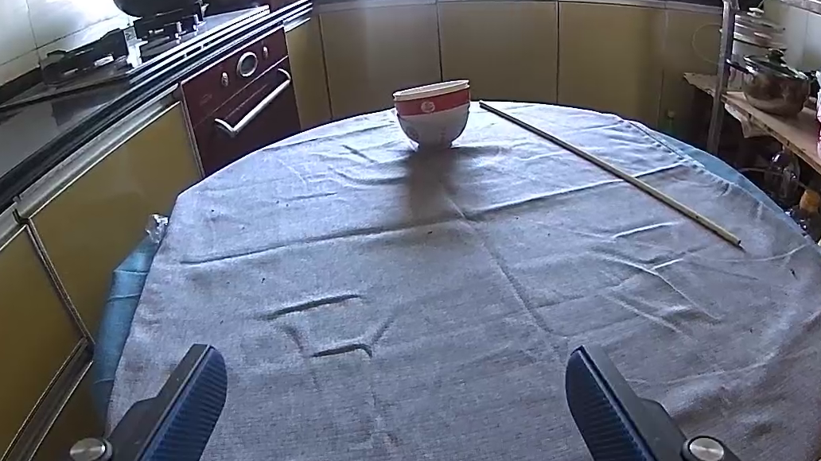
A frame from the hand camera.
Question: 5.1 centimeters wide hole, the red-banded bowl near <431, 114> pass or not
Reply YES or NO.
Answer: NO

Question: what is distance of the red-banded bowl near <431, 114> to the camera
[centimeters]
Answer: 70.5

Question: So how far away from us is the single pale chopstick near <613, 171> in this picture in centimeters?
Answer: 65.3

